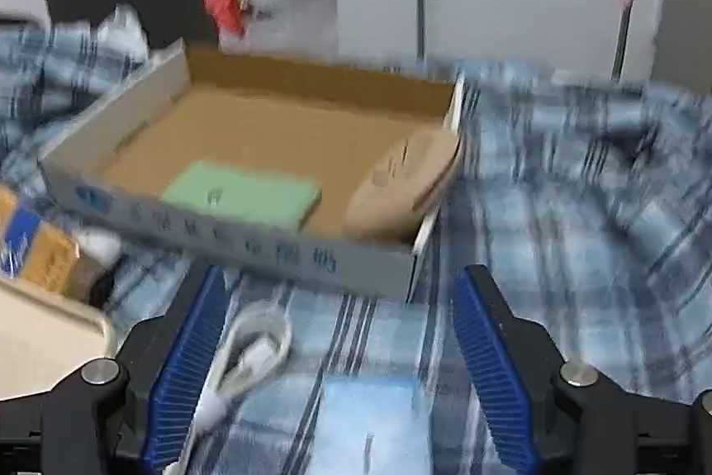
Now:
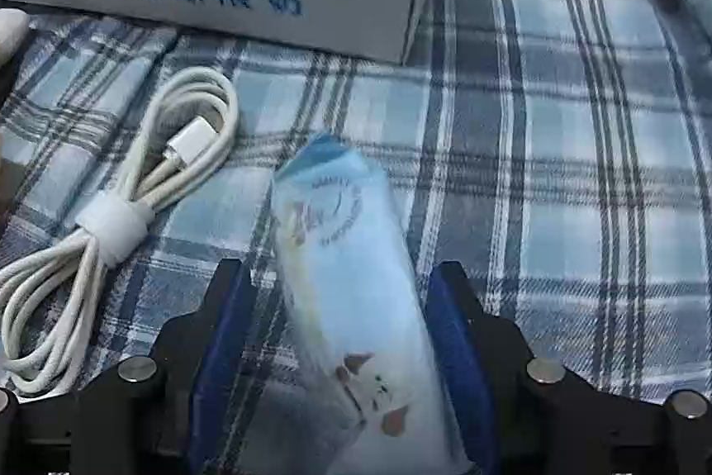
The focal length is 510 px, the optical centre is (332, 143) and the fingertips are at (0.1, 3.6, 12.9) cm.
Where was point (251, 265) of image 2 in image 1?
[299, 440]
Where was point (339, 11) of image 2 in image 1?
[363, 270]
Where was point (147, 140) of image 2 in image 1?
[228, 354]
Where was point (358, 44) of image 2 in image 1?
[376, 288]
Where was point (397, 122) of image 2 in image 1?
[402, 346]
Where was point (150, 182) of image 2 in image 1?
[229, 381]
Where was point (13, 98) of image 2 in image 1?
[111, 303]
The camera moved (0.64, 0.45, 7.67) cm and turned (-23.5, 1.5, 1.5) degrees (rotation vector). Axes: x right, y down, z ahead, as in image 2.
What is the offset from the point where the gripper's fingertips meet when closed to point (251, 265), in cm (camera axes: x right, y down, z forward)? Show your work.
Match in image 1: (299, 440)
Lens distortion: too large to triangulate
Depth ≈ 13.9 cm
Right of the camera = (x − centre x) × depth ÷ focal length = (251 − 332) × 13.9 ÷ 510 = -2.2 cm
Down from the camera = (y − centre y) × depth ÷ focal length = (265 − 143) × 13.9 ÷ 510 = 3.3 cm
Offset = (right, down, depth) − fingertips = (-2.2, 3.3, 13.9) − (0.1, 3.6, 12.9) = (-2.3, -0.3, 1.0) cm
Between the fingers? maybe
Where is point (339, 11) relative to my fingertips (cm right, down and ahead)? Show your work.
Match in image 1: (363, 270)
Lens distortion: too large to triangulate
Depth ≈ 16.7 cm
Right of the camera = (x − centre x) × depth ÷ focal length = (339 − 332) × 16.7 ÷ 510 = 0.2 cm
Down from the camera = (y − centre y) × depth ÷ focal length = (11 − 143) × 16.7 ÷ 510 = -4.3 cm
Offset = (right, down, depth) − fingertips = (0.2, -4.3, 16.7) − (0.1, 3.6, 12.9) = (0.1, -7.9, 3.8) cm
Between the fingers? no
